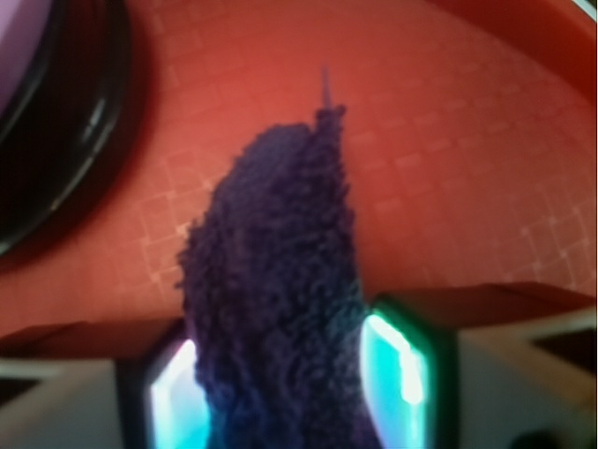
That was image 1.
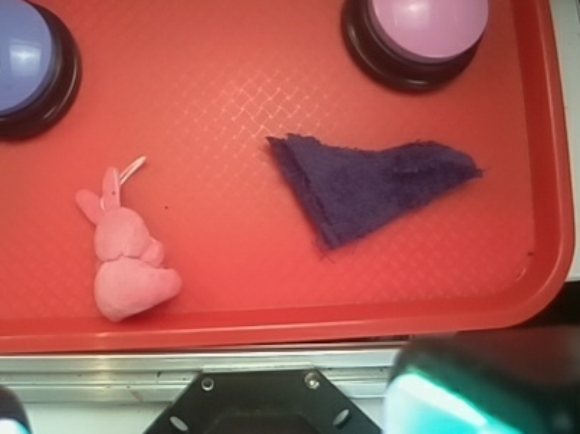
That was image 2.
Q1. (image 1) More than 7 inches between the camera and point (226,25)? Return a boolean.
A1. false

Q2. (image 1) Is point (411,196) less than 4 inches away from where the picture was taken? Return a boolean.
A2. true

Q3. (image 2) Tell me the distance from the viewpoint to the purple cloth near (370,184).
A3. around 11.7 inches

